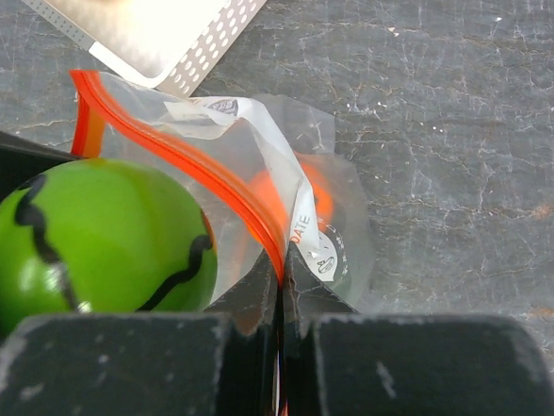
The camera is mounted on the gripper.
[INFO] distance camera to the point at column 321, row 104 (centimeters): 37.0
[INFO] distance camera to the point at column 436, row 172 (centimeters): 36.4
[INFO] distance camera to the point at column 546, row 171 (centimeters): 36.0
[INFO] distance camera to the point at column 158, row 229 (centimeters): 12.1
